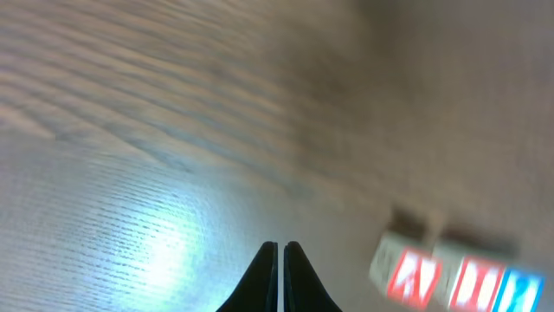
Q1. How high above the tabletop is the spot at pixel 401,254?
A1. It's 26 millimeters up.

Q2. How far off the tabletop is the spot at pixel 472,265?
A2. Its height is 29 millimeters.

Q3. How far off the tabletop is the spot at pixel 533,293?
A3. Its height is 30 millimeters.

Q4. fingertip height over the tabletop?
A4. The tips are 105 millimeters up.

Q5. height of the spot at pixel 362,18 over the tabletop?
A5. It's 0 millimeters up.

